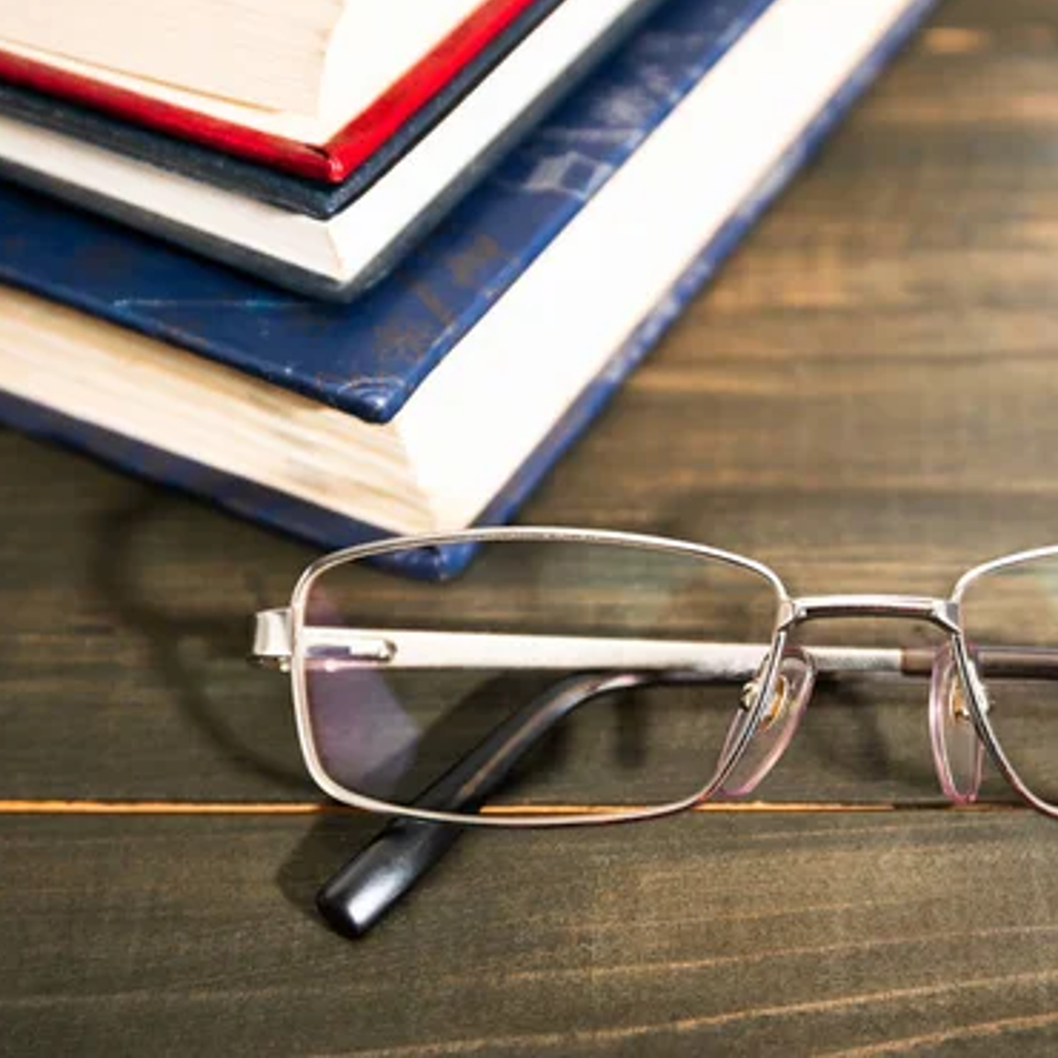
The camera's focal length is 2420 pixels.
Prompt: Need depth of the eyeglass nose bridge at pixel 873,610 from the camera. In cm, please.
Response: about 26.8 cm

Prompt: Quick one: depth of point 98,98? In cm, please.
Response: about 25.4 cm

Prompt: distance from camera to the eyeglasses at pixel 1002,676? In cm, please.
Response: about 27.2 cm

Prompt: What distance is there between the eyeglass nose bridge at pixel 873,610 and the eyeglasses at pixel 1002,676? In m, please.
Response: about 0.017 m

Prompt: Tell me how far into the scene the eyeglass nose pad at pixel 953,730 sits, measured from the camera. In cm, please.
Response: about 26.6 cm

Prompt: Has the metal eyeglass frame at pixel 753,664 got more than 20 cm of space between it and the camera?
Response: yes

